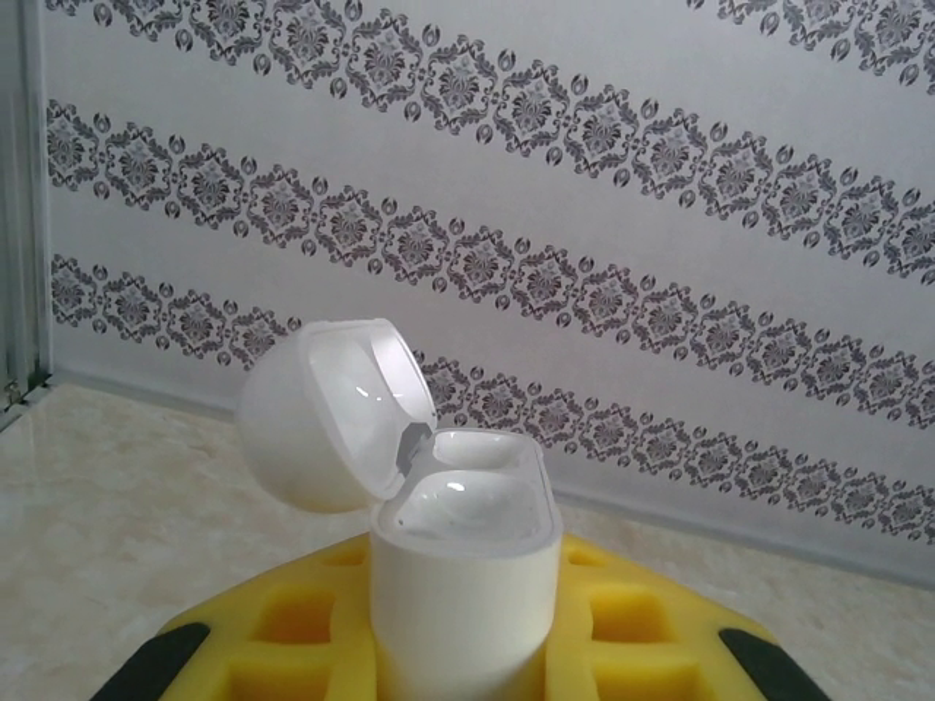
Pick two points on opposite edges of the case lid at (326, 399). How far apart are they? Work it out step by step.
Actual span ≈ 2.3 cm
Edges: (298, 331), (370, 505)
Span in the image = √((370 − 298)² + (505 − 331)²) = 188 px
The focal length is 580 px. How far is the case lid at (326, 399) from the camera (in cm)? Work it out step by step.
Distance = focal length × actual span / span in the image = 580 × 2.3 / 188 = 7.1 cm
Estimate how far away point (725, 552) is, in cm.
58.8
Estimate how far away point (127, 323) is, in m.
0.544
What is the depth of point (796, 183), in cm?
47.6
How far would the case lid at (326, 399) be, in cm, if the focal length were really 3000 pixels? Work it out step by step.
Distance = focal length × actual span / span in the image = 3000 × 2.3 / 188 = 36.7 cm
